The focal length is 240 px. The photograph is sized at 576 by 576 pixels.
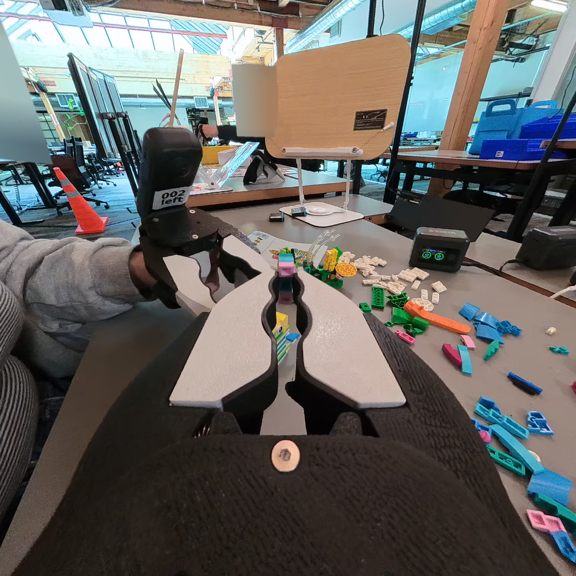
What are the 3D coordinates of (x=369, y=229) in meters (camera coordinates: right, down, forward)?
(0.200, -0.144, 0.594)

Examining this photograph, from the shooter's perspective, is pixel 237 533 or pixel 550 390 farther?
pixel 550 390

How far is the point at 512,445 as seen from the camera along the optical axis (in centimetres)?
17.3

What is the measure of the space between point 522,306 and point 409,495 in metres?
0.399

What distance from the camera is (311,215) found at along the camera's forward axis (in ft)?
2.266

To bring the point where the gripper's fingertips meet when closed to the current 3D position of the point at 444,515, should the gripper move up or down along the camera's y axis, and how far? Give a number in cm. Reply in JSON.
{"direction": "down", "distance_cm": 4.8}

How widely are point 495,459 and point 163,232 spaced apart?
32.3 cm

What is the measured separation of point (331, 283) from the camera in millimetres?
372

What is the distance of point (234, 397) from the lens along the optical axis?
0.065m

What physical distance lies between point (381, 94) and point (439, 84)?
16.736ft

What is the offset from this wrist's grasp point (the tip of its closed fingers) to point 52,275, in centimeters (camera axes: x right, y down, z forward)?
(-27.2, -0.7, 13.5)

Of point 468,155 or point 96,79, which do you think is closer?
point 96,79

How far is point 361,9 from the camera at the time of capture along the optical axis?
4355mm

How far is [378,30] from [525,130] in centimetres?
444.3

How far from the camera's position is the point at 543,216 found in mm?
2734

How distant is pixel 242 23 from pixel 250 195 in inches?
252.69

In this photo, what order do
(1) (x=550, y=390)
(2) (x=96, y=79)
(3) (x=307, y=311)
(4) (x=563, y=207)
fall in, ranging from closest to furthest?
(3) (x=307, y=311), (1) (x=550, y=390), (2) (x=96, y=79), (4) (x=563, y=207)

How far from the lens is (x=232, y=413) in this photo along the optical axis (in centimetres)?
6.6

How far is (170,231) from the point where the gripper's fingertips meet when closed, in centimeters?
15.6

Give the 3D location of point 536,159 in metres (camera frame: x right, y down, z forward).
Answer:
(1.366, -0.707, 1.330)

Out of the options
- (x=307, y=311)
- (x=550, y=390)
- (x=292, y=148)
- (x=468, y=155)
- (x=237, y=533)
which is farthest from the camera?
(x=468, y=155)

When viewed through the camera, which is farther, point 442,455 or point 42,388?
point 42,388

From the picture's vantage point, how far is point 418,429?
5.8cm

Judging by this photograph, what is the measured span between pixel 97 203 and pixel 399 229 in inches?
195.98

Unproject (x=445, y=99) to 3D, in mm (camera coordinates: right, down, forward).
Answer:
(2598, -3108, 3990)

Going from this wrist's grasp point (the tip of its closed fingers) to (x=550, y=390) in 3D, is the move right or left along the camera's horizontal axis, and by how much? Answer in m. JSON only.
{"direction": "right", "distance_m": 0.235}

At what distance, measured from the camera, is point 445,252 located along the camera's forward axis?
385 mm
